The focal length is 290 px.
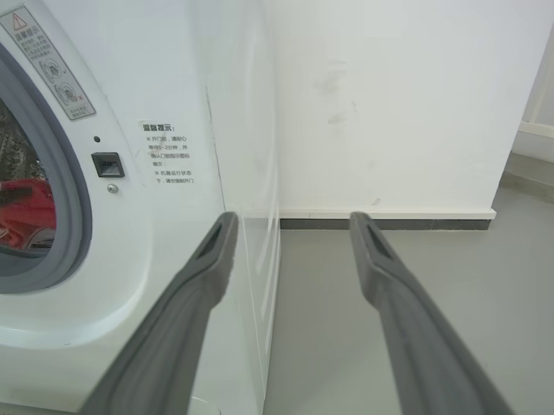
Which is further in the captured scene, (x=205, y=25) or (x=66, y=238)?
(x=66, y=238)

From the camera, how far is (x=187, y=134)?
0.679 feet

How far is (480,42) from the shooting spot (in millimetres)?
641

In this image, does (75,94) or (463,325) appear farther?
(463,325)

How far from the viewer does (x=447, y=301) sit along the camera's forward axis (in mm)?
677

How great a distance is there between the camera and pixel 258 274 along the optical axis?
43.1cm

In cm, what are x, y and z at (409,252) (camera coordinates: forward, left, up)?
(83.7, -39.6, -13.5)

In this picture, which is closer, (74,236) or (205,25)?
(205,25)

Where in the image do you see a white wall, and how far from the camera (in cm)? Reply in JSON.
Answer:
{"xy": [383, 104], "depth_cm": 73.8}

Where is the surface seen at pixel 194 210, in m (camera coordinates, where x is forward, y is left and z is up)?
(0.240, 0.069, -0.002)

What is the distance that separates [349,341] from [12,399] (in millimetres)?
629

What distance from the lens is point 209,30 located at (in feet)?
0.649

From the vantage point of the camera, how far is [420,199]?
2.830ft

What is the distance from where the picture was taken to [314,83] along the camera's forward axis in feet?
2.400

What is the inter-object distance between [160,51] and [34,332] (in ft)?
1.377

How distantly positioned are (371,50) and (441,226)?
58.4 centimetres

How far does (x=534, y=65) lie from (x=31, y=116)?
0.980 m

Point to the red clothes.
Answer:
(19, 215)

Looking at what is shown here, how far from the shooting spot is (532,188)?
1.073 metres
